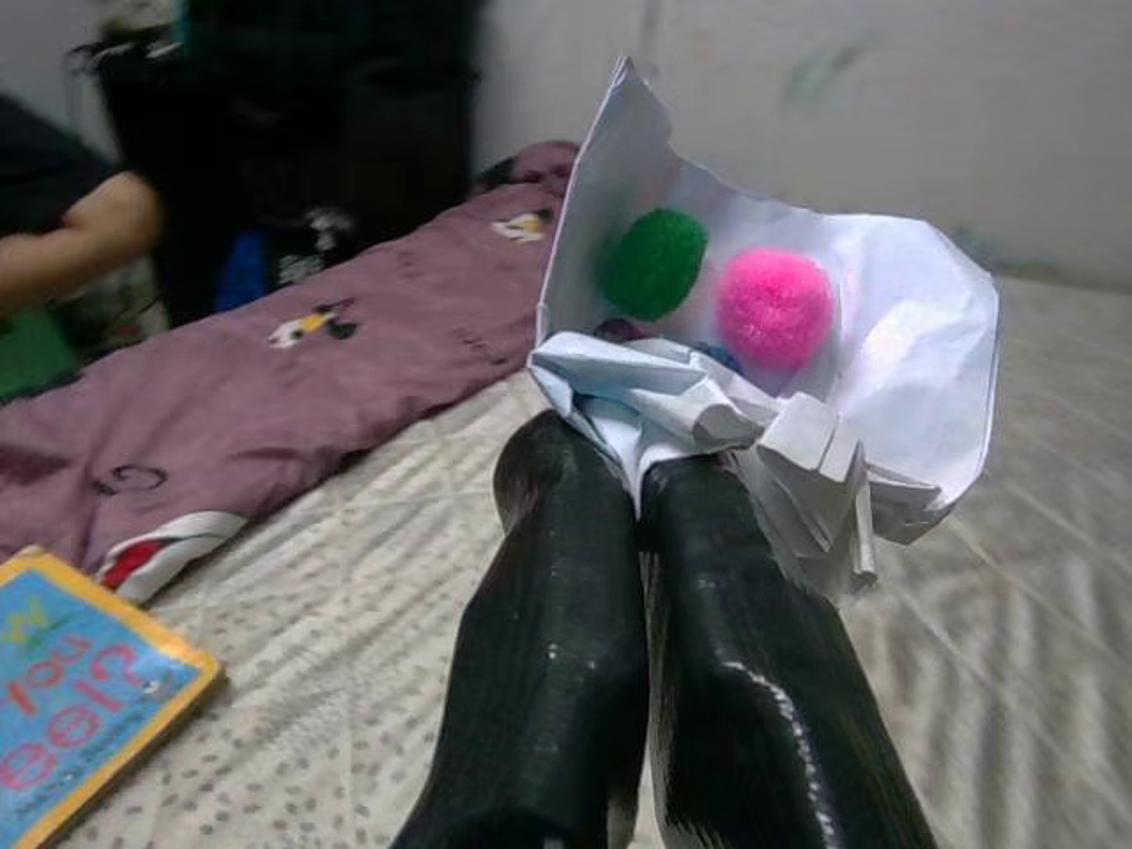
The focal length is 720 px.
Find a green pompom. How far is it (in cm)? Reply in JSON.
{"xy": [653, 264], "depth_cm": 12.1}
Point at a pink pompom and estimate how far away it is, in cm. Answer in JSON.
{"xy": [773, 306], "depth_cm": 12.4}
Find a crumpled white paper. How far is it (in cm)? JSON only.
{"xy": [849, 354], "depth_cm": 13.0}
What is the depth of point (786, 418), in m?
0.09
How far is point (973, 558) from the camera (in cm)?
55.2
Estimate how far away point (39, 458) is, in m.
0.56
